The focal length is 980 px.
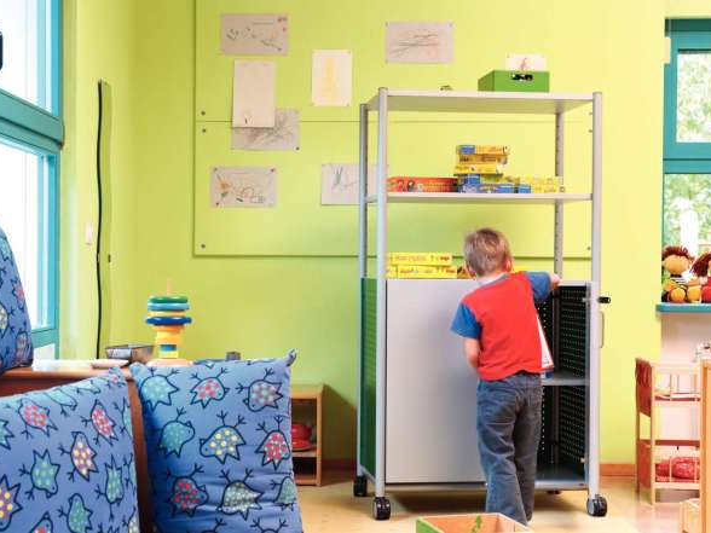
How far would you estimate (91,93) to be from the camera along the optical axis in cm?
371

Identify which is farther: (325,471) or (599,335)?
(325,471)

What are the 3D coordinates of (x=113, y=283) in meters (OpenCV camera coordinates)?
(-1.01, 0.07, 4.08)

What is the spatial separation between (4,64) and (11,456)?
1946mm

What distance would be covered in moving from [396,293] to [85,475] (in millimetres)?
2284

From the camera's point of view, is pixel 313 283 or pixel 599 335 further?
pixel 313 283

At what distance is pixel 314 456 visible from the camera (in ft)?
13.9

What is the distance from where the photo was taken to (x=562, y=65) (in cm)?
454

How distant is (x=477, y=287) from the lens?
373 cm

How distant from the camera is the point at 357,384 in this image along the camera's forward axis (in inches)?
176

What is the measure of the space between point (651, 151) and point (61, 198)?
2643mm

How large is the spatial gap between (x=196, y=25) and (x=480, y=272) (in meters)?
1.91

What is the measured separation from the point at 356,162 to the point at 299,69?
1.64 ft

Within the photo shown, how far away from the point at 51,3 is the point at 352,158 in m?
1.57

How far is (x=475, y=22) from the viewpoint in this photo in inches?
178

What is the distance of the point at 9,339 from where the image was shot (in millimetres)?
2067

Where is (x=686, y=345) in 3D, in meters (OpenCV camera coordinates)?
(1.54, 0.37, 4.59)

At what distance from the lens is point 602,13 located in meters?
4.53

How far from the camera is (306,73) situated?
4.50 metres

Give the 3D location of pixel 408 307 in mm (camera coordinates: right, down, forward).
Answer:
(201, 157, 3761)

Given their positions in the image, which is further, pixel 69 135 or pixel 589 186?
pixel 589 186
